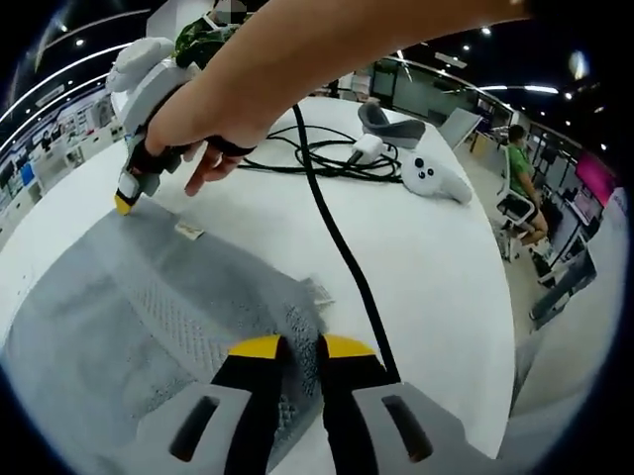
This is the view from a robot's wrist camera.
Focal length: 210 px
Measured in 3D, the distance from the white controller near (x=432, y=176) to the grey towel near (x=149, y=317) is 36 centimeters.
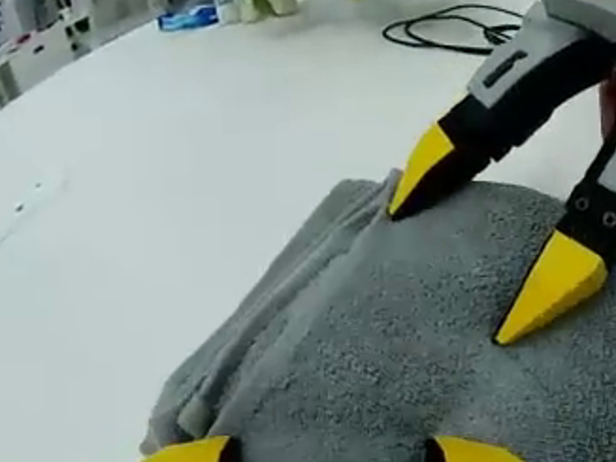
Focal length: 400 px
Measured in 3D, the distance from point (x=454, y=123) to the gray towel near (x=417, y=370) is 11 centimeters.
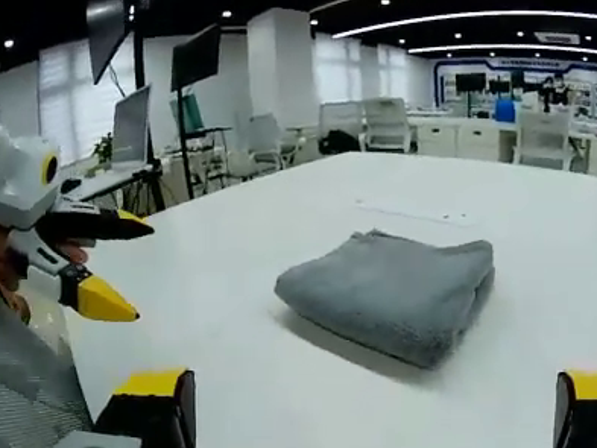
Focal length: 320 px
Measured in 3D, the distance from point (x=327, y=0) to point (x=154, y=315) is 506 centimeters.
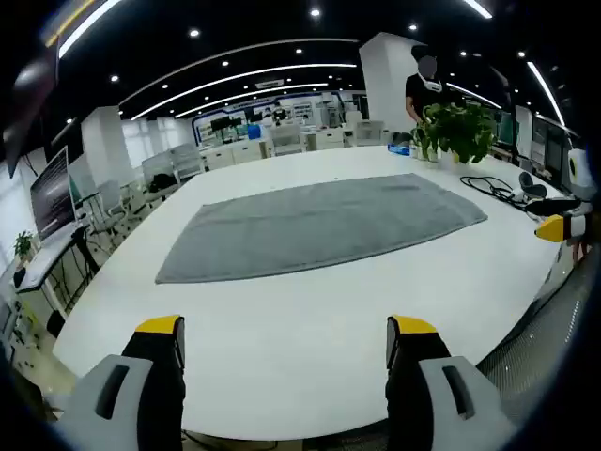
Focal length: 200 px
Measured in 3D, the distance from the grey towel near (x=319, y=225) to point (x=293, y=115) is 647 centimeters.
